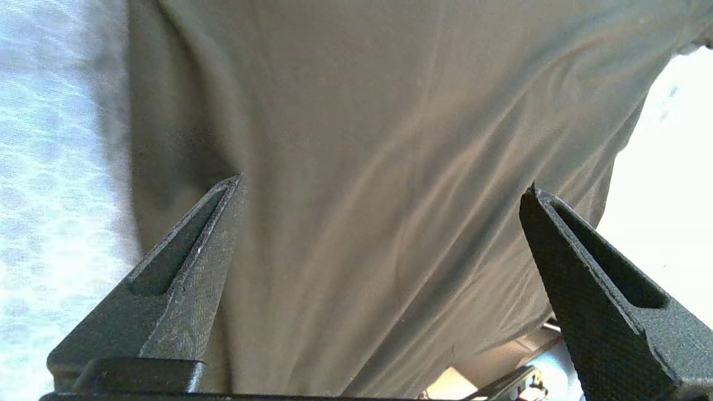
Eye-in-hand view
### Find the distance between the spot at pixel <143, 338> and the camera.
63 mm

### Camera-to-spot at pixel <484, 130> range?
228 mm

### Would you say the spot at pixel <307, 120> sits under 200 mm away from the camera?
yes

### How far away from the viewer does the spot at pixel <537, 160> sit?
285 mm

